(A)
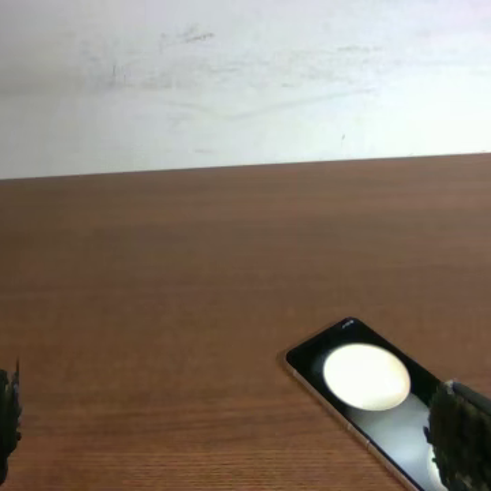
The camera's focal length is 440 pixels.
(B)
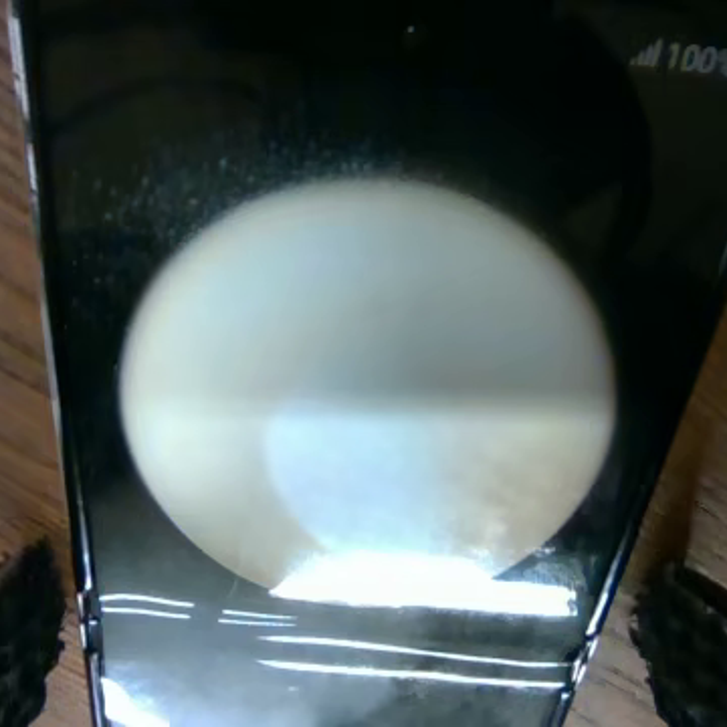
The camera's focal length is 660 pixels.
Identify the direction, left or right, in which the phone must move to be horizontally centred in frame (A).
left

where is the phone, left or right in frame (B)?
right

